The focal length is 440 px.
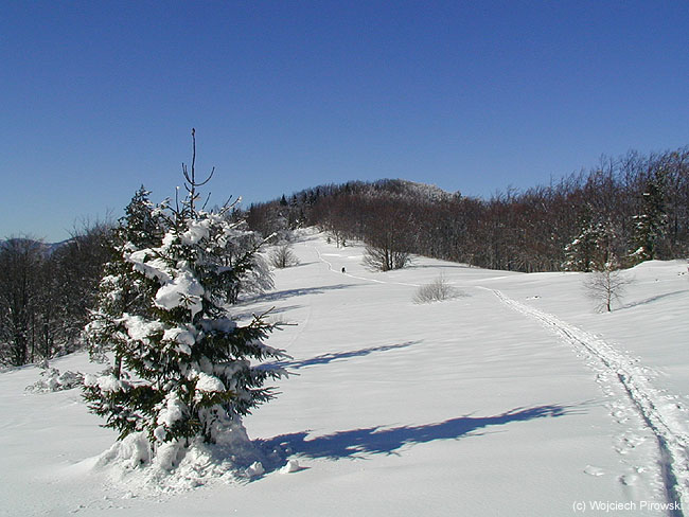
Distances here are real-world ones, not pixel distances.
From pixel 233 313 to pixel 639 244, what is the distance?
40458 millimetres

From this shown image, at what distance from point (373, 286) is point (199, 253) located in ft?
131

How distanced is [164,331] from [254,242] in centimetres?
152

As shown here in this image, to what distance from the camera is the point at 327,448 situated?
5812 millimetres

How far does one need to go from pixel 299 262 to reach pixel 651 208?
168 ft

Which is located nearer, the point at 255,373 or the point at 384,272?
the point at 255,373

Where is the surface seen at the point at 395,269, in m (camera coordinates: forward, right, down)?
(57.34, 6.70, 1.45)

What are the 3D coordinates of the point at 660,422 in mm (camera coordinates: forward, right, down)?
(5855, 4209, 2179)

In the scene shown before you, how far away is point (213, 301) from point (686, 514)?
16.8 feet

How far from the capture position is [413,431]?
6316 millimetres

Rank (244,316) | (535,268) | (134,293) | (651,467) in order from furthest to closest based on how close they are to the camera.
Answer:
(535,268)
(244,316)
(134,293)
(651,467)

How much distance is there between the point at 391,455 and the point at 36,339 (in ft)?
132

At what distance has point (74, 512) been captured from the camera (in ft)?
14.3

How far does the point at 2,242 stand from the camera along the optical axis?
32.0 m

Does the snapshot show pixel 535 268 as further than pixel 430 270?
Yes

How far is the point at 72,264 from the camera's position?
3069cm

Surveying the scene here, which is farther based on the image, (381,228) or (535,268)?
(535,268)

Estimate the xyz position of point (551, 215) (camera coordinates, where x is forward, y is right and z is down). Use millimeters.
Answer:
(71750, 33781, -6998)

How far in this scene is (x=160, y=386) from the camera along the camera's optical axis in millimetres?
5379

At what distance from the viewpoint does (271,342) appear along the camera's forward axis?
78.3 feet

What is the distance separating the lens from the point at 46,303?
3191 centimetres

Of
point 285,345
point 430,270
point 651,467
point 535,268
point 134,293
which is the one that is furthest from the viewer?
point 535,268

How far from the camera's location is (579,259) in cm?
4625
